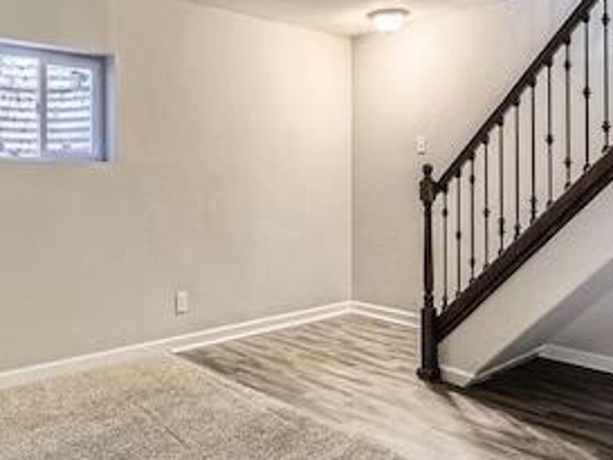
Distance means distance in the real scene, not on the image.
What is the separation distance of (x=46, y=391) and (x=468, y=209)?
3071 mm

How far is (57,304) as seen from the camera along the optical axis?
3.70 metres

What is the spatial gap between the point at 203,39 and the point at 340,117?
148 centimetres

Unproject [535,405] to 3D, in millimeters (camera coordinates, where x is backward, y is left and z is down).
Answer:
(-3465, -1202, 907)

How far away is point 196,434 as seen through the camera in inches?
116

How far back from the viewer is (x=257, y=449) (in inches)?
110

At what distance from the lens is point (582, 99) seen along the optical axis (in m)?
3.99

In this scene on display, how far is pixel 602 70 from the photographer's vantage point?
3.88m

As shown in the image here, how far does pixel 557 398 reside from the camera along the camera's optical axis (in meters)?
3.59

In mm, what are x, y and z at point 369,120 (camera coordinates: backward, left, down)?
(-5211, -519, -954)

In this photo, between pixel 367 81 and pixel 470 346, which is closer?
pixel 470 346

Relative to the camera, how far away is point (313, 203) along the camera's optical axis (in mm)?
5141

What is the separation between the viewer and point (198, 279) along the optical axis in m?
4.41

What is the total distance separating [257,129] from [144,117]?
96cm

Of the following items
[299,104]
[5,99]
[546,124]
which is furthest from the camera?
[299,104]

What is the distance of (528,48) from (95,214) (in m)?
3.10

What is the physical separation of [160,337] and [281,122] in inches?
73.7

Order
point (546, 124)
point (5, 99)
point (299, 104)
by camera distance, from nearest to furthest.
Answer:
point (5, 99)
point (546, 124)
point (299, 104)

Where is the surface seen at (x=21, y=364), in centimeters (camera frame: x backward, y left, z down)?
(-357, 166, 76)

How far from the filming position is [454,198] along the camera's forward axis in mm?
4683

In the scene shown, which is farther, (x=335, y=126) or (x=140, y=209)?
(x=335, y=126)

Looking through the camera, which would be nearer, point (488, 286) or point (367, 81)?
point (488, 286)

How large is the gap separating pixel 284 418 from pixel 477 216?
2.25m
